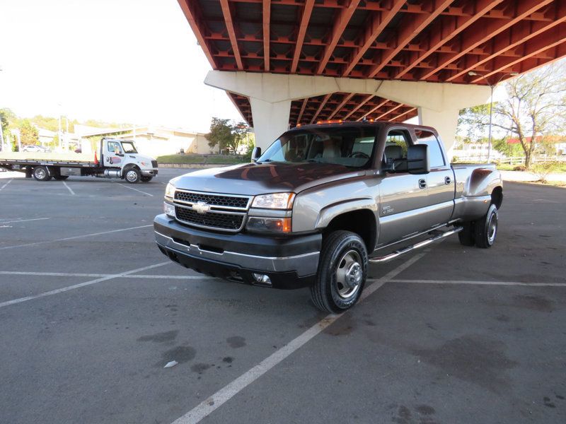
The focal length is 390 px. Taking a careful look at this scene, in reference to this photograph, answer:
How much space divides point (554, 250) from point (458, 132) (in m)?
46.0

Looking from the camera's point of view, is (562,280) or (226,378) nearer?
(226,378)

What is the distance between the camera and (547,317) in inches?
159

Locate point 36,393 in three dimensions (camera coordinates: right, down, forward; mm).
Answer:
(-1682, 1238, 2668)

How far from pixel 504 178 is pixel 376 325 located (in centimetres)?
3006

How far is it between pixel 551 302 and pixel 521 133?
41.4 m

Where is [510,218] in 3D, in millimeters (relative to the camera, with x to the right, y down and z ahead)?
(6119, 181, 10523)

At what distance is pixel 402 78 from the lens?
23781mm

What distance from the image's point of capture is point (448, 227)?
20.5 ft

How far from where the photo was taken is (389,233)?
4.51 metres

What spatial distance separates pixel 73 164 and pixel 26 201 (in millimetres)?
9373

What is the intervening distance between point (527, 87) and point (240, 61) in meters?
30.5

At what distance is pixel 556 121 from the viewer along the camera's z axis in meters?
36.1

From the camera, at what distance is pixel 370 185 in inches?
163

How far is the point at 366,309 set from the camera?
13.7ft

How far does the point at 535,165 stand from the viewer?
89.9 feet

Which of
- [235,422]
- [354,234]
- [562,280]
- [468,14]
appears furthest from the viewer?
[468,14]

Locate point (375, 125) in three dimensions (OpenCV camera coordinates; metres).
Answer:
(1.10, -1.03, 4.64)

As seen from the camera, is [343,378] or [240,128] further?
[240,128]

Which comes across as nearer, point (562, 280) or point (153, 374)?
point (153, 374)

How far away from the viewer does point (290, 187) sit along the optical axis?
3391 mm

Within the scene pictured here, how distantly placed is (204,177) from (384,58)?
17.7 metres

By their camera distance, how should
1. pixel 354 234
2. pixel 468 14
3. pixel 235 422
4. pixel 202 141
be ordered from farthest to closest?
pixel 202 141 → pixel 468 14 → pixel 354 234 → pixel 235 422
